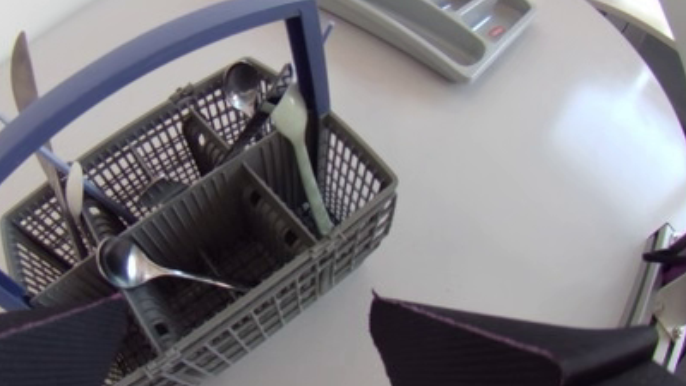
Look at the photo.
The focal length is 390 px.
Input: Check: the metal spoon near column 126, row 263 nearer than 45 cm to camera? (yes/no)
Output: Yes.
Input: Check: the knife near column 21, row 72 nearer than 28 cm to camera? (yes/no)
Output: Yes.
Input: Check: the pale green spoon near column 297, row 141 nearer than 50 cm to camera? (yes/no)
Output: Yes.
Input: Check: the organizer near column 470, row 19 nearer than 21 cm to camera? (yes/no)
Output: No.
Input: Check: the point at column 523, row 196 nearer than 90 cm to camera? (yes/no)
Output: Yes.
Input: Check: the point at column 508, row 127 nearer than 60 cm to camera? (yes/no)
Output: Yes.
